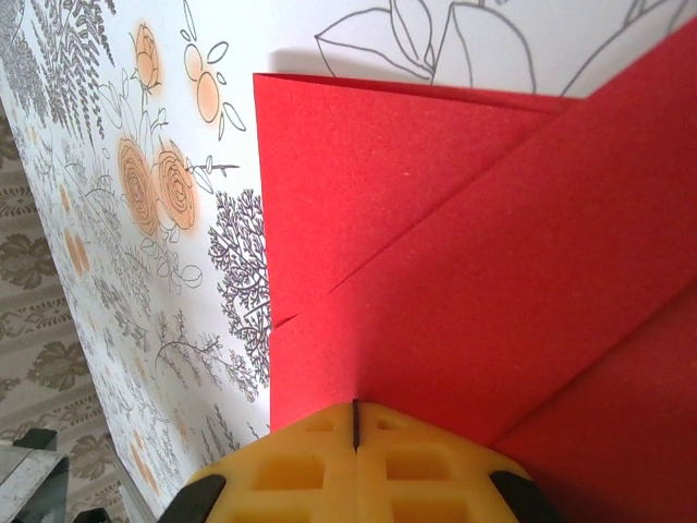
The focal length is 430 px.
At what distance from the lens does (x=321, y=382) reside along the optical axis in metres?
0.10

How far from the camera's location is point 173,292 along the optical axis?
0.17 meters

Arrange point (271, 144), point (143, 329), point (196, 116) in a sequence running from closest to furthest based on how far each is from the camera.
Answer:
point (271, 144)
point (196, 116)
point (143, 329)

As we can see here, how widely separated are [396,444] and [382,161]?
0.05 metres

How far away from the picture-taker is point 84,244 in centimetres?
28.9

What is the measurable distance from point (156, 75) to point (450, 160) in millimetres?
106

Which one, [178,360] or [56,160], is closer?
[178,360]

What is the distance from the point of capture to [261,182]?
96mm

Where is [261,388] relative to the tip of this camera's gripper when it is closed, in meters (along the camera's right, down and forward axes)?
(-0.029, 0.004, 0.039)

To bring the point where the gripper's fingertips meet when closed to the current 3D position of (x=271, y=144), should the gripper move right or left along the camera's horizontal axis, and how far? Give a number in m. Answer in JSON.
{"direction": "left", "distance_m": 0.018}

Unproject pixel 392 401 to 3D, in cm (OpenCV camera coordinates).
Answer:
(0.8, 2.8, 8.4)

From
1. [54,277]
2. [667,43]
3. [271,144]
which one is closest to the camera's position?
[667,43]

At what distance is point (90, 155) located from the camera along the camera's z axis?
209 mm

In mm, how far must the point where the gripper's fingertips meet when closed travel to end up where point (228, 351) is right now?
67

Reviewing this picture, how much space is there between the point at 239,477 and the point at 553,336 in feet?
0.16

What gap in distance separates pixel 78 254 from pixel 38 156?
0.296ft

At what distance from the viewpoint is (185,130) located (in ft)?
0.40

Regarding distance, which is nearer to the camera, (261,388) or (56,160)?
(261,388)

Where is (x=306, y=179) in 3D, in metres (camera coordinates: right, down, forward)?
(-0.009, -0.016, 0.085)

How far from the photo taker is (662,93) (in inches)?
1.61

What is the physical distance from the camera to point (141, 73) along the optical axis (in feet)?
0.44

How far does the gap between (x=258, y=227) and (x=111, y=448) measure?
652 millimetres

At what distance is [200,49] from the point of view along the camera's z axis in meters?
0.10

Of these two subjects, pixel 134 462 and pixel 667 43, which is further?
pixel 134 462

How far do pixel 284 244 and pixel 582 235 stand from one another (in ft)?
0.21

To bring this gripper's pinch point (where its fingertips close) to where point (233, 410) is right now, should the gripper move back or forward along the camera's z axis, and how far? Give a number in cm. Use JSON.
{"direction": "forward", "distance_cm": 6.4}

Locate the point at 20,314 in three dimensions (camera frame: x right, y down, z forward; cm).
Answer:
(-40.4, 6.5, 51.3)
